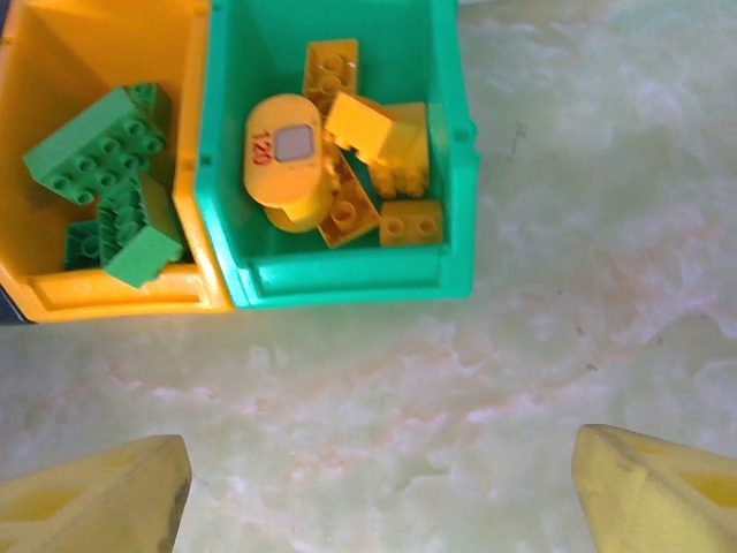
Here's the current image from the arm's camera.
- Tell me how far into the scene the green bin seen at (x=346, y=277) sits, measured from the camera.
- 8.6 inches.
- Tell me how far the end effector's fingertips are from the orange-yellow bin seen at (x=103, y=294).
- 8.1 inches.
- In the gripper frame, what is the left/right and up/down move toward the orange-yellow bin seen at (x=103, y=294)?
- 5.7 inches to the left, 1.4 inches down.
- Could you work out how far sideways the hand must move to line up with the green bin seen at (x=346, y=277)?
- 0.6 inches to the left.
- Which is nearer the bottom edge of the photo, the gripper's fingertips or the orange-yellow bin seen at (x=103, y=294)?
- The gripper's fingertips.
